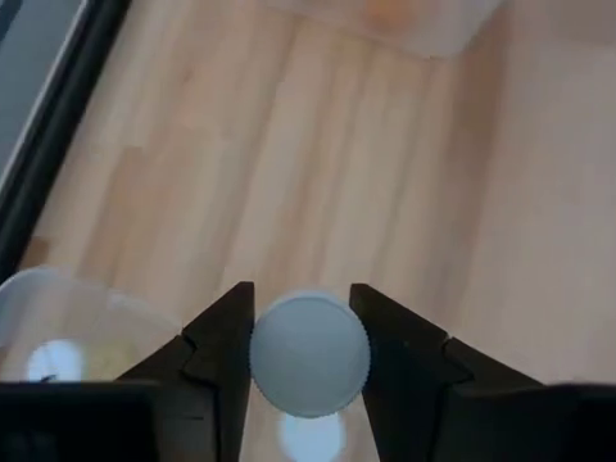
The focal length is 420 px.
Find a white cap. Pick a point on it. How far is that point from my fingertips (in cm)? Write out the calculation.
Where the fingertips would meet: at (307, 307), depth ≈ 11.0 cm
White cap: at (309, 353), depth ≈ 9.0 cm
Ahead = object depth - fingertip depth = 9.0 - 11.0 = -2.0 cm
Right of the fingertips ≈ -0.1 cm
Down from the fingertips ≈ 0.7 cm
Distance = √(ahead² + right² + down²) = √((-2.0)² + (-0.1)² + 0.7²) = 2.1 cm
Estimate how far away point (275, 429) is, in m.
0.23
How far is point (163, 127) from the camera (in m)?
0.28
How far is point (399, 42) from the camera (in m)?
0.28
